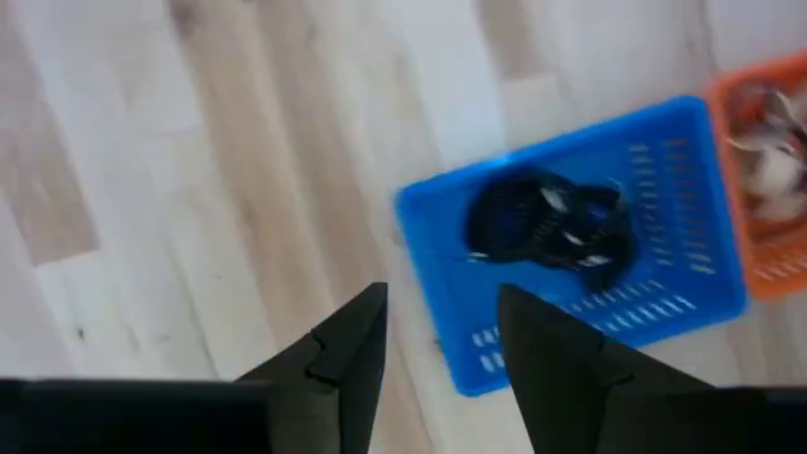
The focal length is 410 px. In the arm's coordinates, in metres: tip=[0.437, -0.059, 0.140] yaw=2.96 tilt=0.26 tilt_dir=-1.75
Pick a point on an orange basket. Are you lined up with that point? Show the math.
Orange basket: pixel (772, 244)
Going straight down, the gripper lands at: (426, 248)
Error right in the picture ~ 0.206 m
Error up in the picture ~ -0.002 m
Picture right, in the arm's axes = (cos(yaw), sin(yaw)) = (cos(2.96), sin(2.96)) = (-0.984, 0.181)
Picture up, in the arm's axes = (-sin(yaw), cos(yaw)) = (-0.181, -0.984)
Move = error right * picture right + error up * picture up = 0.206 * (-0.984, 0.181) + (-0.002) * (-0.181, -0.984) = (-0.202, 0.039) m
Target = tip + move = (0.437, -0.059) + (-0.202, 0.039) = (0.235, -0.020) m
Distance to move = sqrt((-0.202)**2 + 0.039**2) = 0.206 m
Lined up (within 0.02 m)? 0.206 >= 0.02, so no
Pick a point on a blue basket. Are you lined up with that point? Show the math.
Blue basket: pixel (648, 150)
Going straight down, the gripper lands at: (426, 248)
Error right in the picture ~ 0.126 m
Error up in the picture ~ 0.052 m
Picture right, in the arm's axes = (cos(yaw), sin(yaw)) = (cos(2.96), sin(2.96)) = (-0.984, 0.181)
Picture up, in the arm's axes = (-sin(yaw), cos(yaw)) = (-0.181, -0.984)
Move = error right * picture right + error up * picture up = 0.126 * (-0.984, 0.181) + 0.052 * (-0.181, -0.984) = (-0.133, -0.028) m
Target = tip + move = (0.437, -0.059) + (-0.133, -0.028) = (0.304, -0.087) m
Distance to move = sqrt((-0.133)**2 + (-0.028)**2) = 0.136 m
Lined up (within 0.02 m)? 0.136 >= 0.02, so no
